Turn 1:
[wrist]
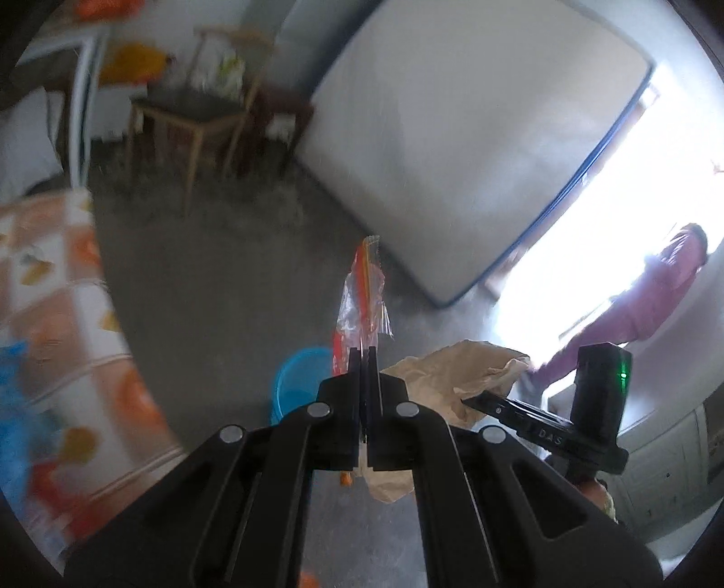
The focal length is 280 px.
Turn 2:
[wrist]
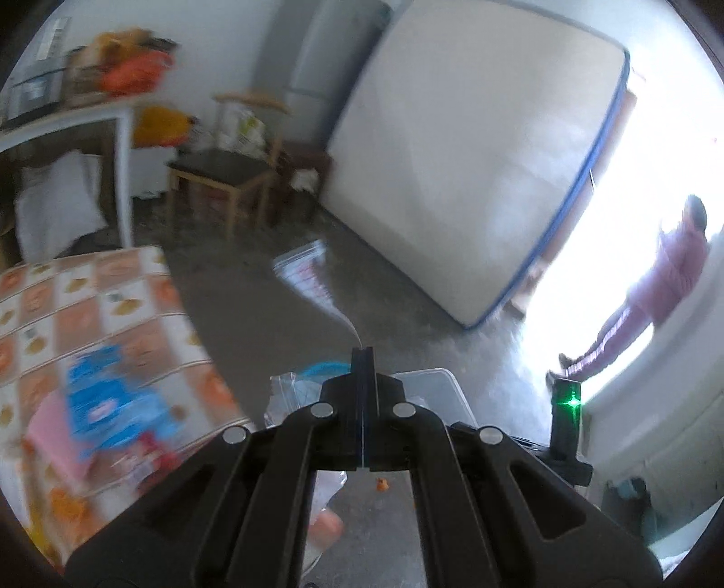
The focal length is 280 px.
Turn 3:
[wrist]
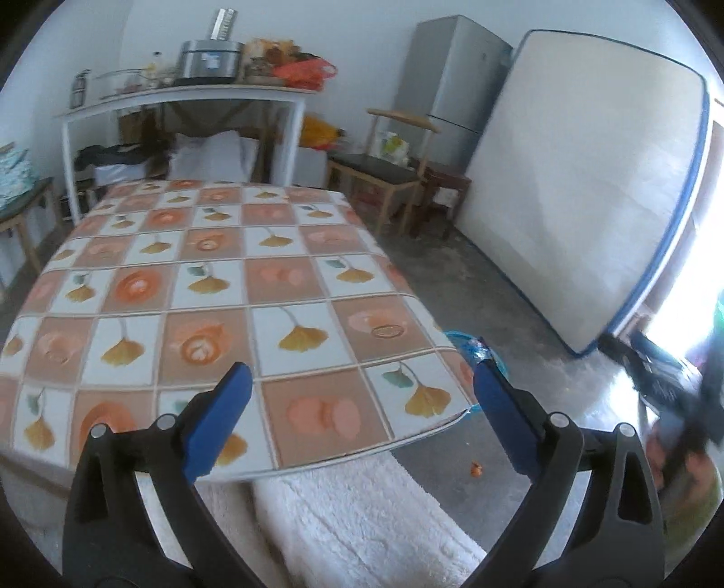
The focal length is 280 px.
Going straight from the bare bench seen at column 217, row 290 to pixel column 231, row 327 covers 6 cm.
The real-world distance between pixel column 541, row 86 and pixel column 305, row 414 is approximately 208 cm.
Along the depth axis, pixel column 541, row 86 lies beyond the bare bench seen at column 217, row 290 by 86 cm.
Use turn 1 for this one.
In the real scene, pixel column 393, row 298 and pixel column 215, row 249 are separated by 75 cm, point to point.
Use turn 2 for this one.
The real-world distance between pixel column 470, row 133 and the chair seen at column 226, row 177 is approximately 114 cm.
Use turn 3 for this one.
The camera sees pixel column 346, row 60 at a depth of 169 cm.
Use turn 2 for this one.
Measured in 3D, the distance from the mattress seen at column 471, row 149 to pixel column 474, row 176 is 14 cm.
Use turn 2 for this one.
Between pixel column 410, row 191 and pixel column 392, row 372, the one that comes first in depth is pixel column 392, row 372.
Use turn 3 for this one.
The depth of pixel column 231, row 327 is 26 cm.
